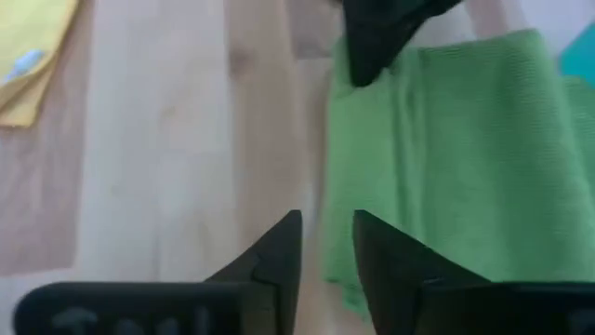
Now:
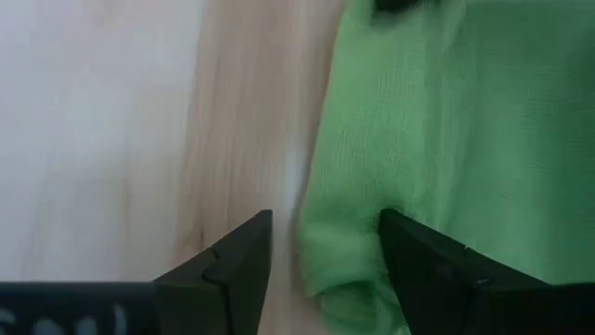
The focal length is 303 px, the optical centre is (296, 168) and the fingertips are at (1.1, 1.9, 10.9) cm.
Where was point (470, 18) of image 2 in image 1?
[416, 81]
